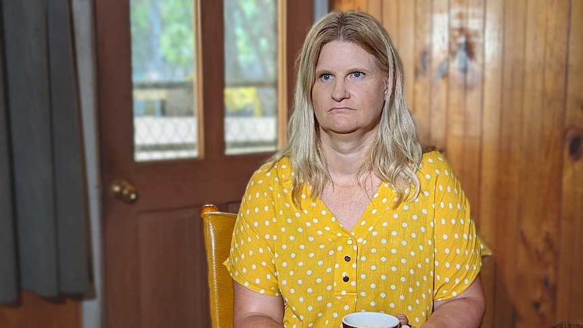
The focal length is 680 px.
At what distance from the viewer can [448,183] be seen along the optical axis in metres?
1.39

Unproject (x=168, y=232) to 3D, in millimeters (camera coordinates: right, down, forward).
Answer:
(-436, 245, 2430)

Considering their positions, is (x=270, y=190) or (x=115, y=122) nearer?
(x=270, y=190)

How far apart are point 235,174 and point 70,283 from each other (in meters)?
0.69

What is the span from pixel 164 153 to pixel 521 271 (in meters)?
1.28

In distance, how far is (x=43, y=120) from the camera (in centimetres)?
209

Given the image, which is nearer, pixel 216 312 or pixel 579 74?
pixel 216 312

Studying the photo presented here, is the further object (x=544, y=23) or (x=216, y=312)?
(x=544, y=23)

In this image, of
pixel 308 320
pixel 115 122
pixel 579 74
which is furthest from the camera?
pixel 115 122

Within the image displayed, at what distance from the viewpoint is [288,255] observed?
1.37 meters

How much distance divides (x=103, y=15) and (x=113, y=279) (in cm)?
89

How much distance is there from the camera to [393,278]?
4.42 feet

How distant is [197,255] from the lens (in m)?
2.49

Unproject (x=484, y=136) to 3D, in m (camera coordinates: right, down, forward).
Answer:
(0.63, -0.09, 2.22)

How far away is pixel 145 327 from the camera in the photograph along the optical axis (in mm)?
2422

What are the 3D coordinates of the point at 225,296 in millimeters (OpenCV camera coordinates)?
(-143, 288, 1486)

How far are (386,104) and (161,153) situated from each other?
1272 mm

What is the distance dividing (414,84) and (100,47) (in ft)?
3.59

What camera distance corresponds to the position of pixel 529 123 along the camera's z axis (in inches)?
81.0

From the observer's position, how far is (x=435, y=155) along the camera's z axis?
1430mm

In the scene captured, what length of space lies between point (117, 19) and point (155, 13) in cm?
60

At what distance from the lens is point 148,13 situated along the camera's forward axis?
109 inches

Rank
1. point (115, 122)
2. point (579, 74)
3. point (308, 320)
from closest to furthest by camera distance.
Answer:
1. point (308, 320)
2. point (579, 74)
3. point (115, 122)
